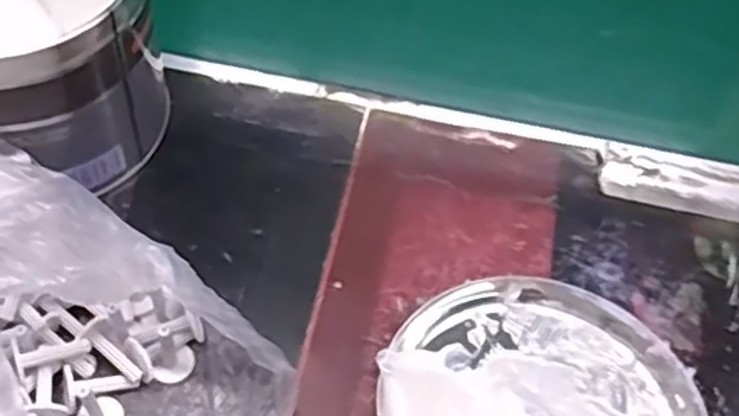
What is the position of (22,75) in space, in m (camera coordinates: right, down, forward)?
(-0.145, -0.056, 0.321)

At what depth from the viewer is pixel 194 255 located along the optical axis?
14.81 inches

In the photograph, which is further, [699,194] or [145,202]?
[699,194]

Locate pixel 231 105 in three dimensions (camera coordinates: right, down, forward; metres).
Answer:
(-0.076, -0.056, 0.435)

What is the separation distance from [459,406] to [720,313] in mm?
142

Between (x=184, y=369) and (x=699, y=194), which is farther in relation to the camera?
(x=699, y=194)

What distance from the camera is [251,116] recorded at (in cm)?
43.4

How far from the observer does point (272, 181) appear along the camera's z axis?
411 mm

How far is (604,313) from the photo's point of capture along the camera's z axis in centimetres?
37.7

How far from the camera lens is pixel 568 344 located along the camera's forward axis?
1.219 feet

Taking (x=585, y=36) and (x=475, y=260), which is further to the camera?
(x=585, y=36)

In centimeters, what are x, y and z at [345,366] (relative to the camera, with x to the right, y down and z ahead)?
(-1.1, 6.9, 35.0)

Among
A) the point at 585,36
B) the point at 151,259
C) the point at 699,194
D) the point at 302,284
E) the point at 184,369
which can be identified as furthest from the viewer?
the point at 585,36

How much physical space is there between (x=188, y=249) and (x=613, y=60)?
67.4cm

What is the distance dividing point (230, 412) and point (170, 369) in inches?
1.31

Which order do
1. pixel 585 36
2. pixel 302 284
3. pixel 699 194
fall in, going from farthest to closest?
pixel 585 36
pixel 699 194
pixel 302 284

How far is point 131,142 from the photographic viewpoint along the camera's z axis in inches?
15.36

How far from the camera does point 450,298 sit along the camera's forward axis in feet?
1.228

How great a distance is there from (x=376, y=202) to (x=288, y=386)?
4.65 inches

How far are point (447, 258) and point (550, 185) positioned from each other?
7.1cm

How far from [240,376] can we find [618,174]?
0.727ft

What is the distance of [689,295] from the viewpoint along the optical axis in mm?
393

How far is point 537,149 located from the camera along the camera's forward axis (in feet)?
1.447
